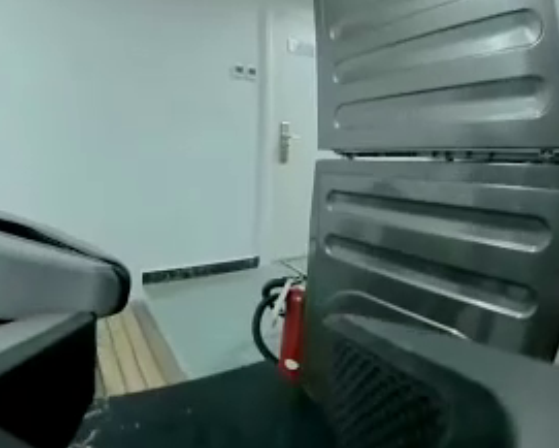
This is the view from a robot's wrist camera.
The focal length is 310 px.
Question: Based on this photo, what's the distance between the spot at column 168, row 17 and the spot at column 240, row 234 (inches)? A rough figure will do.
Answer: It's about 66 in.

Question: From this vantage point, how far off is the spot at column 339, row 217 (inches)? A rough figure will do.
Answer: Its depth is about 26 in.

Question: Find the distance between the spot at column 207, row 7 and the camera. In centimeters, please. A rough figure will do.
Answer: Its depth is about 186 cm.

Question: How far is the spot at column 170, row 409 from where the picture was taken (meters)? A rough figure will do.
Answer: 0.35 m from the camera.

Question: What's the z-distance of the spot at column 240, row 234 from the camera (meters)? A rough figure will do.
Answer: 2.41 m from the camera.

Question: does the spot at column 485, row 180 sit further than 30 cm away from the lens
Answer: yes

